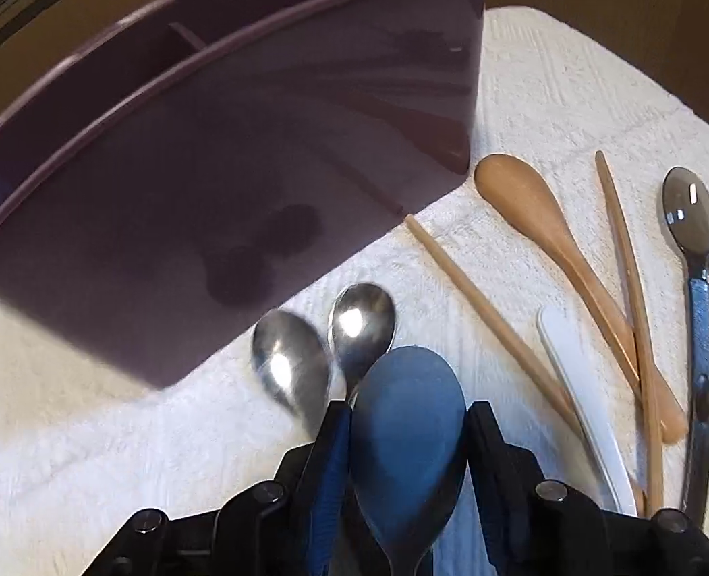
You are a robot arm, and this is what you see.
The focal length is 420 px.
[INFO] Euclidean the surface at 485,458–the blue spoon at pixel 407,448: 2.3 cm.
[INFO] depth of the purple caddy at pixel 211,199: 10.8 cm.
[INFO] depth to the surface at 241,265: 13.5 cm.
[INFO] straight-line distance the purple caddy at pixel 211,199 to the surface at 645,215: 18.1 cm.
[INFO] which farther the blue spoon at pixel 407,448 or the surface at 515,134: The surface at 515,134.
